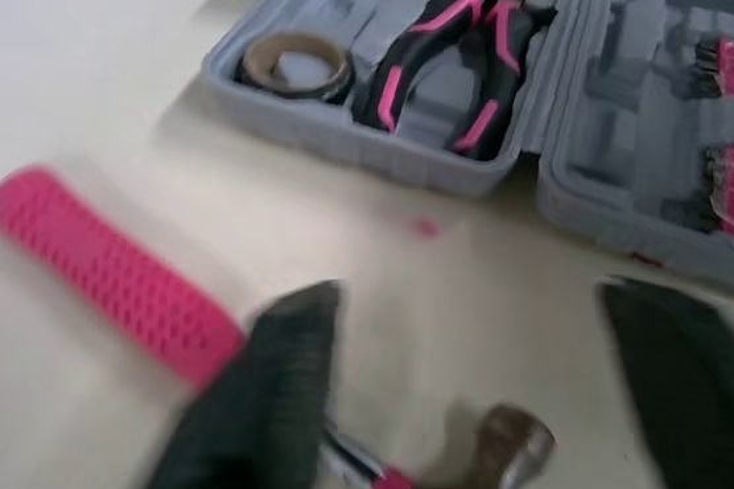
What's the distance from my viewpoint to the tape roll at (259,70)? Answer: About 18.4 cm from the camera.
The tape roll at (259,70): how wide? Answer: 3.8 cm
